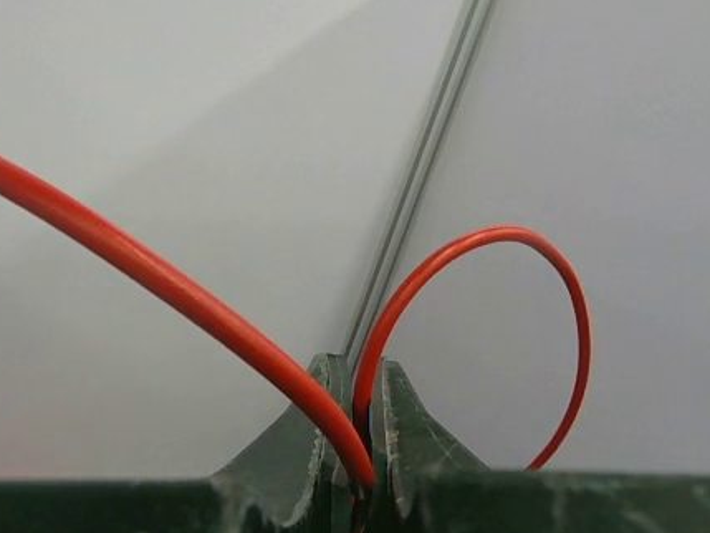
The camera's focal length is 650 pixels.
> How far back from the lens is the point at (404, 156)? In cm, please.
95.0 centimeters
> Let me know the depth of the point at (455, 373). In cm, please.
94.9 centimeters
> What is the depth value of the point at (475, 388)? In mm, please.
926 millimeters
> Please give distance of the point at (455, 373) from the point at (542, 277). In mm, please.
202 millimeters
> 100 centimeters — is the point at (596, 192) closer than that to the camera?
yep
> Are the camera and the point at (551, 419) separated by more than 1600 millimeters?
nope
